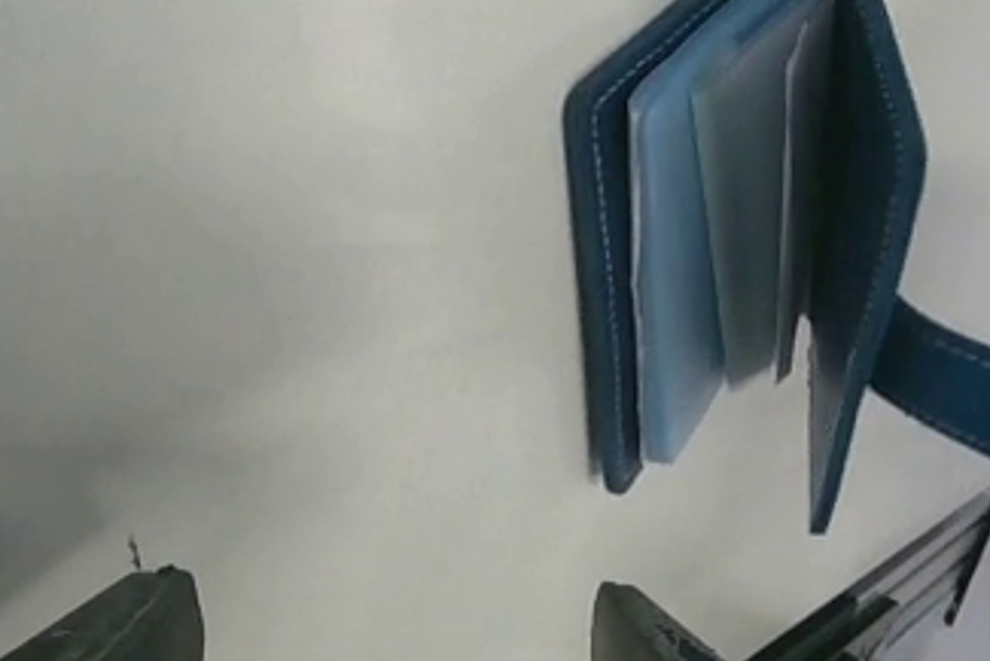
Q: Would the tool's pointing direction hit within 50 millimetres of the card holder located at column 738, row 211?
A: Nope.
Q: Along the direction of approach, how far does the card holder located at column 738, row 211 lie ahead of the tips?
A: The card holder located at column 738, row 211: 0.115 metres.
